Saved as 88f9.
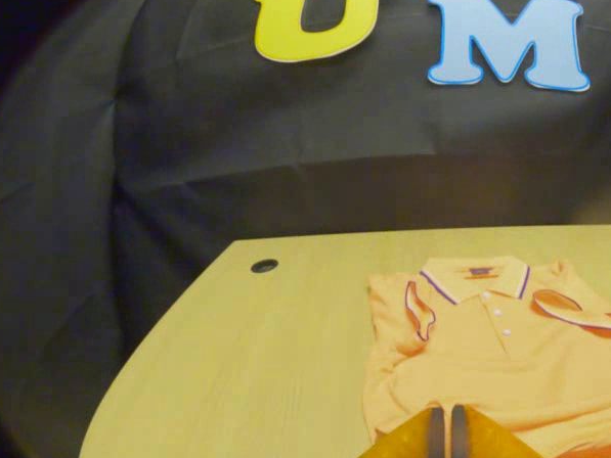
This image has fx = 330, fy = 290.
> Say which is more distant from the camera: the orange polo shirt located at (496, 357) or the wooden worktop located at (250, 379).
the wooden worktop
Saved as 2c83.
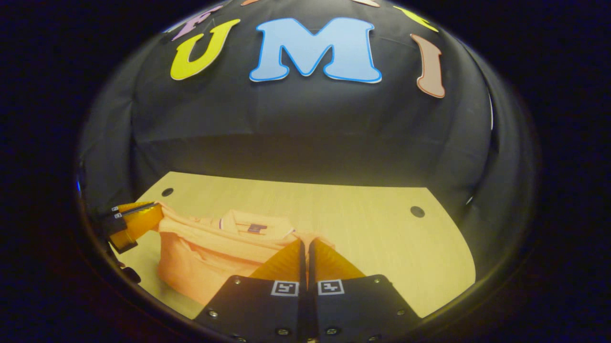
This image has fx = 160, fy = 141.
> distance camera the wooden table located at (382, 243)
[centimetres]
27.0 centimeters
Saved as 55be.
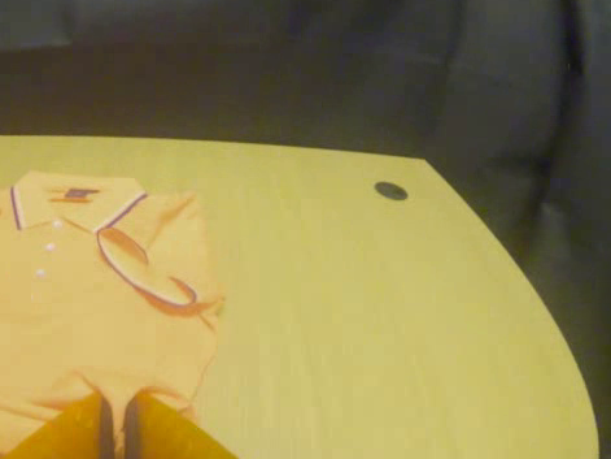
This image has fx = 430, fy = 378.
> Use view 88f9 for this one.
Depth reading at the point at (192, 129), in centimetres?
84.9 centimeters
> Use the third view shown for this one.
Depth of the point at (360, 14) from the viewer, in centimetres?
61.0 centimeters
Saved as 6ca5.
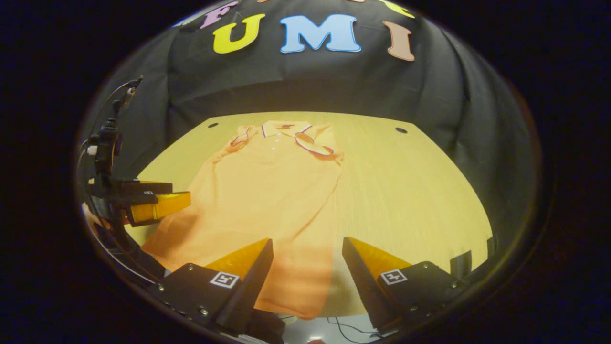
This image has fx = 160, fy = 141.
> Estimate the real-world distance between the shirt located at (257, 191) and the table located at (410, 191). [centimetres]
30.5 centimeters
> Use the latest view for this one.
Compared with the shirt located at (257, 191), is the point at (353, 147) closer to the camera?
no
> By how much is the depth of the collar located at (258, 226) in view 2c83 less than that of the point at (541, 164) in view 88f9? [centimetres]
29.9 centimeters
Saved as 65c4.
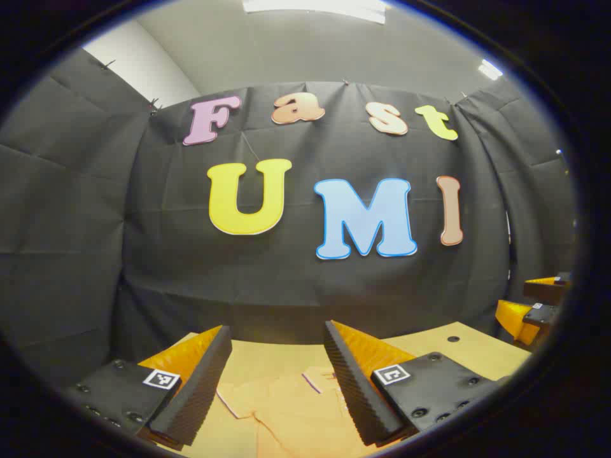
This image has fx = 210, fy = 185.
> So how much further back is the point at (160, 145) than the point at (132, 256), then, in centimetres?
14.1 centimeters
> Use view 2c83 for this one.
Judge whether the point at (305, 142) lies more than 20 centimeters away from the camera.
yes
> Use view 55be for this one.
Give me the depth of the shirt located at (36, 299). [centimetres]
29.9 centimeters
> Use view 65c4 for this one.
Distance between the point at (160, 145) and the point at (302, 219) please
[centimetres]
94.5 centimeters
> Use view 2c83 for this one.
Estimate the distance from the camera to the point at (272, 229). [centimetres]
29.9 centimeters
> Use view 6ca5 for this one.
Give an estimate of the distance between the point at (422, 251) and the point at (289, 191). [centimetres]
26.3 centimeters
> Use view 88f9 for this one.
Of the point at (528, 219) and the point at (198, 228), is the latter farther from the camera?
yes
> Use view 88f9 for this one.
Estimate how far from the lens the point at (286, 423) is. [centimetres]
30.4 centimeters
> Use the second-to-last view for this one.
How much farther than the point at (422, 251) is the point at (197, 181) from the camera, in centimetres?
11.7 centimeters
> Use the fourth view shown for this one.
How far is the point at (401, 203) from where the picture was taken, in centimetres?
23.9 centimeters
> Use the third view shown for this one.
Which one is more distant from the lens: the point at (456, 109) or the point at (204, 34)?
the point at (456, 109)
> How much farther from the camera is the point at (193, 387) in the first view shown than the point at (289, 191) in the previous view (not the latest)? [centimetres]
12.0 centimeters
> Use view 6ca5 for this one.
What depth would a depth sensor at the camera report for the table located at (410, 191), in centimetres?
26.1 centimeters
